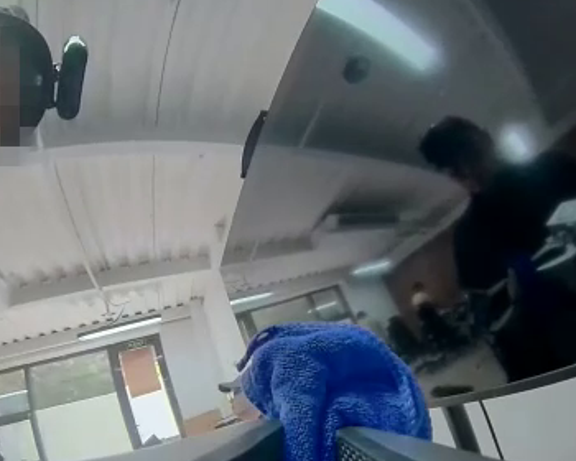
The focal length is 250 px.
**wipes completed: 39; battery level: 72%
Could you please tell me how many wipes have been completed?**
39 wipes have been completed.

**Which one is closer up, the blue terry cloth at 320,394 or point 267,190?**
The blue terry cloth at 320,394.

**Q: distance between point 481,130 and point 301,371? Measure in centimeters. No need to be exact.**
About 30 cm.

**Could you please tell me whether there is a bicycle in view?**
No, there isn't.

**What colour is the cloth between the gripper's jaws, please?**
Blue.

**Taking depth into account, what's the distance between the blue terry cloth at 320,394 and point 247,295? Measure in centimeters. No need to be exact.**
About 82 cm.

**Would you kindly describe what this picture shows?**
A gripper holds a bunched-up cloth in a room with a ribbed ceiling and windows, beside a dark glossy surface that reflects a person and the room.

